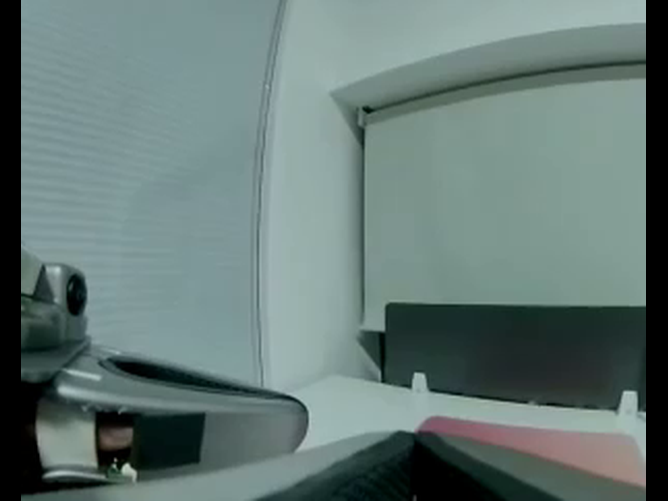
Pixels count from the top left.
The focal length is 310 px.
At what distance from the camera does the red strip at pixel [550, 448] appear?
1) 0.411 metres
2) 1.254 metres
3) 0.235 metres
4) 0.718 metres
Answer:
1
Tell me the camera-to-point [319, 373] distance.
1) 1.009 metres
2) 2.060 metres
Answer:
1
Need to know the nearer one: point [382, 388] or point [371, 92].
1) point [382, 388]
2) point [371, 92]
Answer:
1
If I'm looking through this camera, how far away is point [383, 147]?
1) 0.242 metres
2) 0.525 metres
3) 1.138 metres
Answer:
3
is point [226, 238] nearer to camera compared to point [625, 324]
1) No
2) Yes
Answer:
1
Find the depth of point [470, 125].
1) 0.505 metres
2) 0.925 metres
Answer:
2
